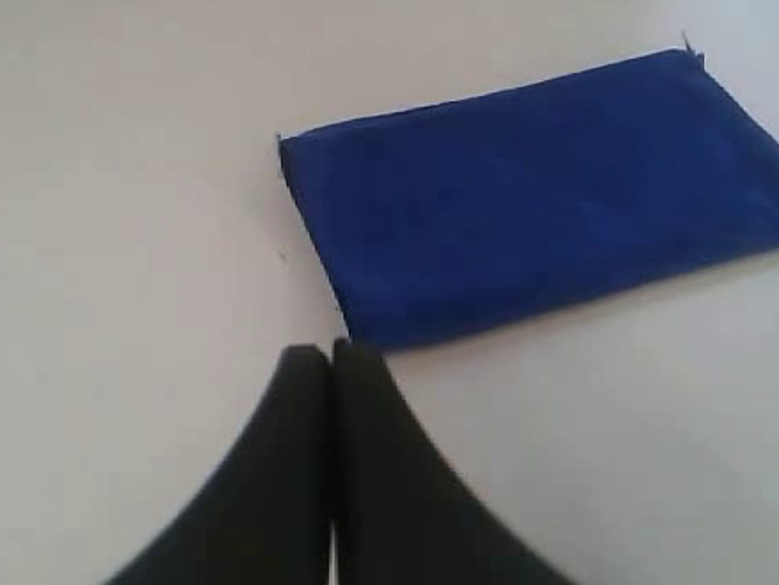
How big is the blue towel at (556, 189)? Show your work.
Actual size ≈ 28.5 cm
Opposite edges: (317, 250), (772, 136)
Apparent size = √((772 - 317)² + (250 - 136)²) = 469 px
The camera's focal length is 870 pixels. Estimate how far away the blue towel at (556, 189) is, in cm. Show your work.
Depth = focal length · actual size / apparent size = 870 · 28.5 / 469 = 52.9 cm
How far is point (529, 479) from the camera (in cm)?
38.9
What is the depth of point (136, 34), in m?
0.67
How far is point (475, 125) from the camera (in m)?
0.56
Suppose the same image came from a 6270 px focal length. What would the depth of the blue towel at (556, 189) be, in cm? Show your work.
Depth = focal length · actual size / apparent size = 6270 · 28.5 / 469 = 381.0 cm
